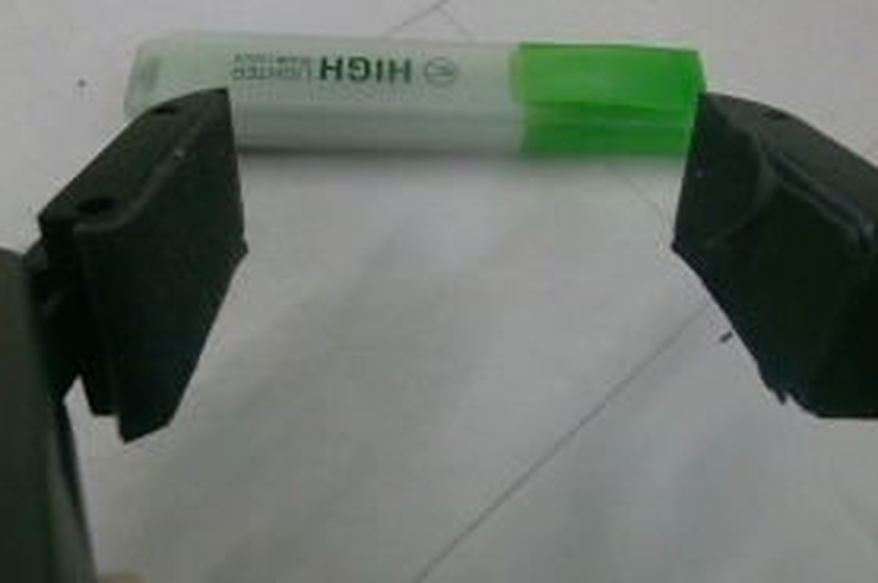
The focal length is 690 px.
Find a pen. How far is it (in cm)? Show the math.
Location: (410, 99)
Edge pixels: (413, 149), (416, 41)
Size in pixels = √((416 - 413)² + (149 - 41)²) = 108 px
Physical size ≈ 2.3 cm
Distance from the camera = focal length × physical size / size in pixels = 690 × 2.3 / 108 = 14.7 cm
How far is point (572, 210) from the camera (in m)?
0.144
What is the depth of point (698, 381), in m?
0.127
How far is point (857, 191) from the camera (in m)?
0.077
